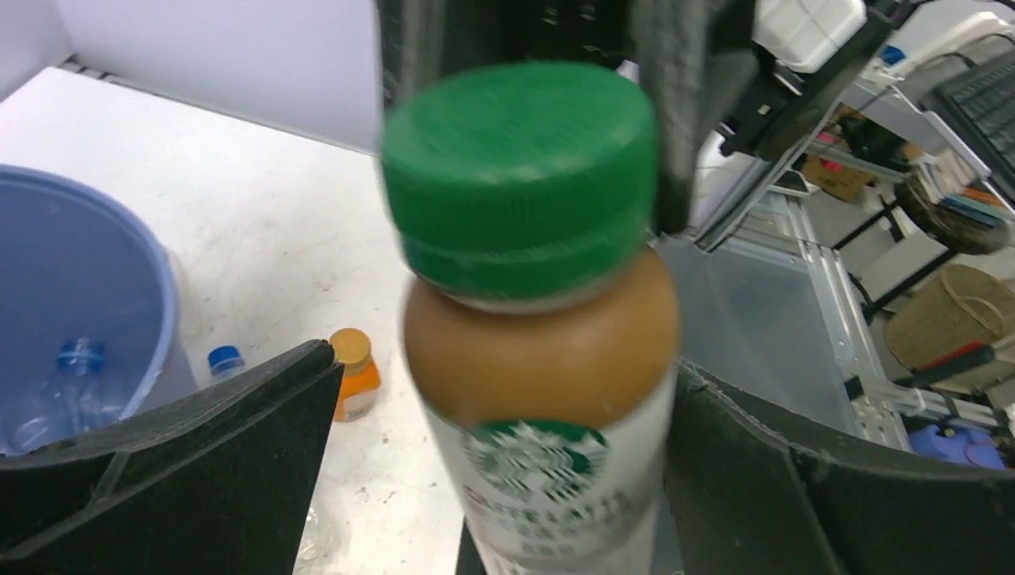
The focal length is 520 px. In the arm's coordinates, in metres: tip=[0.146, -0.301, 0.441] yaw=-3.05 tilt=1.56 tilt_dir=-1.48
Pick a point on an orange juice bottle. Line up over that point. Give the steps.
Orange juice bottle: at (350, 342)
Spot straight below the gripper: below the image
Offset right in the image ≈ -0.066 m
Offset up in the image ≈ 0.184 m
Image right, in the arm's axes = (cos(yaw), sin(yaw)) = (cos(-3.05), sin(-3.05)) = (-0.996, -0.091)
Image up, in the arm's axes = (-sin(yaw), cos(yaw)) = (0.091, -0.996)
Move = offset right × image right + offset up × image up = -0.066 × (-0.996, -0.091) + 0.184 × (0.091, -0.996) = (0.082, -0.177) m
Target = tip + move = (0.146, -0.301) + (0.082, -0.177) = (0.228, -0.478) m
Distance to move = √(0.082² + (-0.177)²) = 0.195 m
Lined up before the move (within 0.02 m)? 0.195 ≥ 0.02, so no
